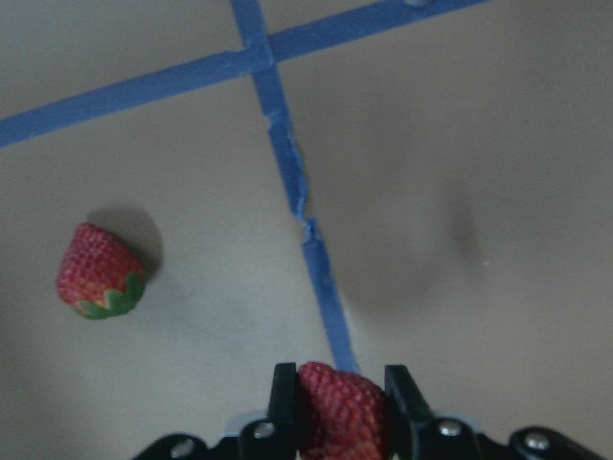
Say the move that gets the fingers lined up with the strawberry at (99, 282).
left: 8.9 centimetres; up: 3.9 centimetres
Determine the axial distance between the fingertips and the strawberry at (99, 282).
around 0.7 centimetres
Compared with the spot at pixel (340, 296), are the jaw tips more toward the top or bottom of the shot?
bottom
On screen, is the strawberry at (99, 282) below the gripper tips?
no
